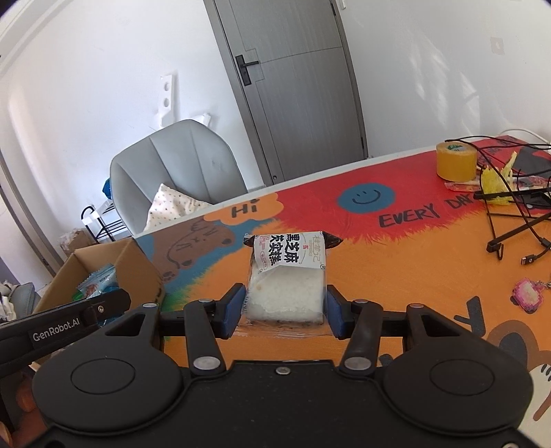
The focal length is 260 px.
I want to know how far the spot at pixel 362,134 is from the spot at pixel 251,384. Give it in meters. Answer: Straight line: 2.053 m.
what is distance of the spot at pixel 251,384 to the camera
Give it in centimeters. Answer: About 5.0 cm from the camera.
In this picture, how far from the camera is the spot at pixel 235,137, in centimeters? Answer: 177.8 cm or so.
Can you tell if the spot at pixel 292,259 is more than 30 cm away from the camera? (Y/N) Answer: N
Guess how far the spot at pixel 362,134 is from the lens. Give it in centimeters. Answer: The spot at pixel 362,134 sits about 185.6 cm away.
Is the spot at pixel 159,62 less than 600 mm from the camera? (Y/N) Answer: N
